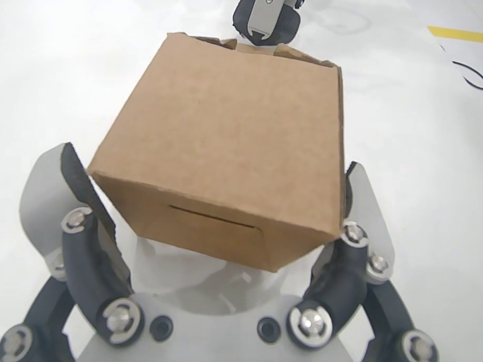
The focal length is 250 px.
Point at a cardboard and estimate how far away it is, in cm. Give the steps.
Pixel: (221, 158)
Endpoints: (119, 114), (343, 177)
Size in the image = sqrt((343 - 119)**2 + (177 - 114)**2) = 233 px
Real size ~ 8.5 cm
Distance from the camera = focal length * real size / size in the image = 250 * 8.5 / 233 = 9.1 cm
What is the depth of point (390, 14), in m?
0.305
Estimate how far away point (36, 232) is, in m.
0.083
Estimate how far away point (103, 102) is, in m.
0.202
